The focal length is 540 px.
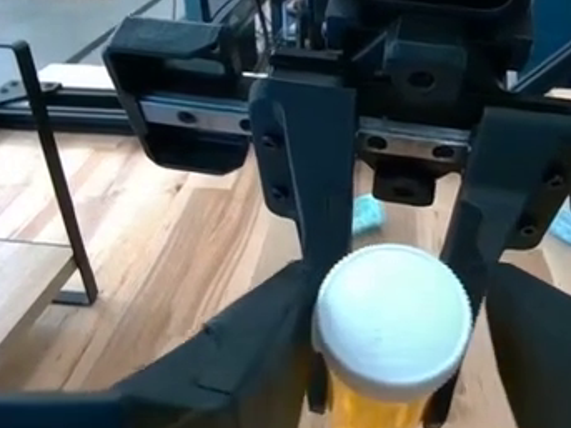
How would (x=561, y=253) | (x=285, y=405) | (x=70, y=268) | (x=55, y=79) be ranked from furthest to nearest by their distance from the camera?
(x=55, y=79) → (x=561, y=253) → (x=70, y=268) → (x=285, y=405)

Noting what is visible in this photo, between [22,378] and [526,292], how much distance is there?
33.0cm

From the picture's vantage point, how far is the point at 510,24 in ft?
0.439

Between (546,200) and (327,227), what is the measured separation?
2.39 inches

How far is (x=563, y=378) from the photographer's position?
2.85 inches

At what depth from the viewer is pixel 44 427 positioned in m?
0.037

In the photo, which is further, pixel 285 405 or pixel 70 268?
pixel 70 268

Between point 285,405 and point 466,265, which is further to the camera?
point 466,265

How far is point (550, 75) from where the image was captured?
465mm

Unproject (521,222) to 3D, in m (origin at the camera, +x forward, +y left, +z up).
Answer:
(0.143, -0.066, -0.002)

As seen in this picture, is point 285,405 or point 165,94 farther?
point 165,94

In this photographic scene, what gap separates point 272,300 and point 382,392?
2.2 centimetres

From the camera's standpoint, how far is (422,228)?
1.427 ft

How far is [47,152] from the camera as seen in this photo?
328mm

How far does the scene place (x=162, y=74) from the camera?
0.544 feet

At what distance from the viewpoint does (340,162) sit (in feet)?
0.465

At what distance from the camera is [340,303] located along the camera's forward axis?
8.8 cm

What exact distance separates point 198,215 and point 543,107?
0.363 metres

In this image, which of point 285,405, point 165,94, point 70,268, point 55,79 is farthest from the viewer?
point 55,79

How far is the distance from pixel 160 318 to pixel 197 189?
0.157 meters

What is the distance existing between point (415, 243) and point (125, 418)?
0.399m

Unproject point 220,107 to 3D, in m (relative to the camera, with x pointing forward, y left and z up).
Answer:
(0.166, 0.019, 0.032)

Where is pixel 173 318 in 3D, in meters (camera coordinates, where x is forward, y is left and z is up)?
(0.372, 0.072, -0.069)
